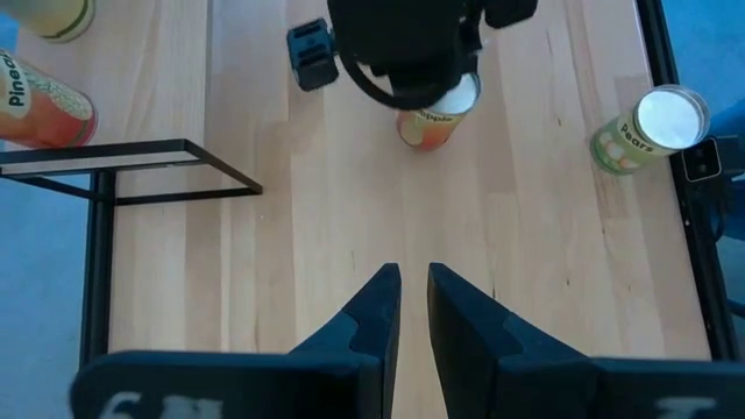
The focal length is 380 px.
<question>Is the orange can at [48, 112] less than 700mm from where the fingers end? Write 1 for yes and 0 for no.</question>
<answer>1</answer>
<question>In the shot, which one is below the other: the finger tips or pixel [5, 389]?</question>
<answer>pixel [5, 389]</answer>
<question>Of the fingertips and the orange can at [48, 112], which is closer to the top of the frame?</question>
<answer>the orange can at [48, 112]</answer>
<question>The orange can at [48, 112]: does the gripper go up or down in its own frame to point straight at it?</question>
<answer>up</answer>
